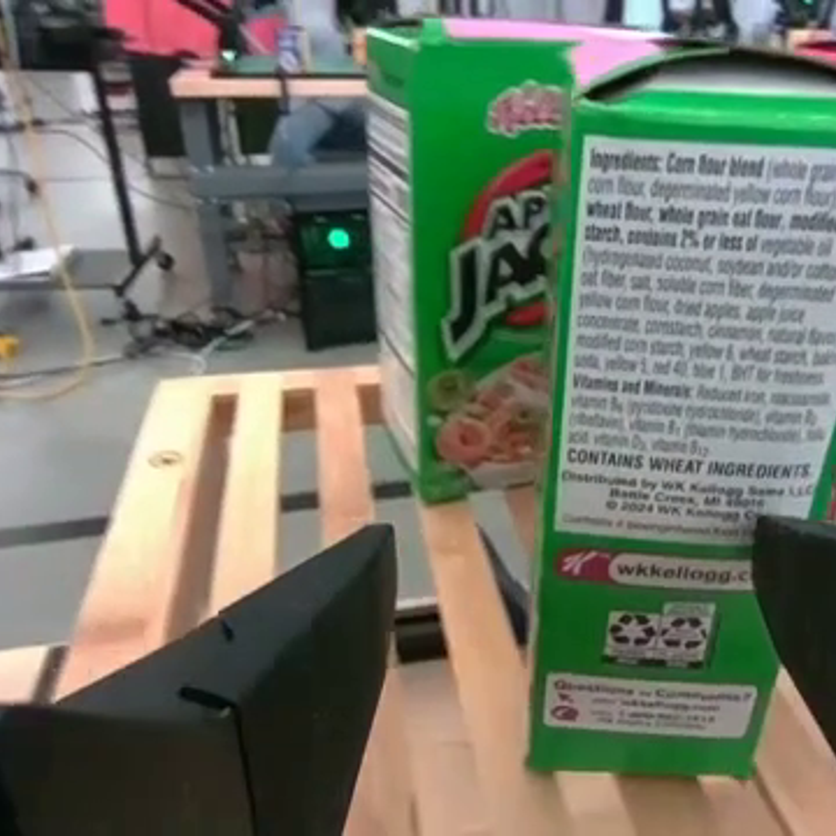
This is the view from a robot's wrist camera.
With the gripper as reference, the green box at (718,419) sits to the right.
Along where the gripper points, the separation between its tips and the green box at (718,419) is 0.007 metres.
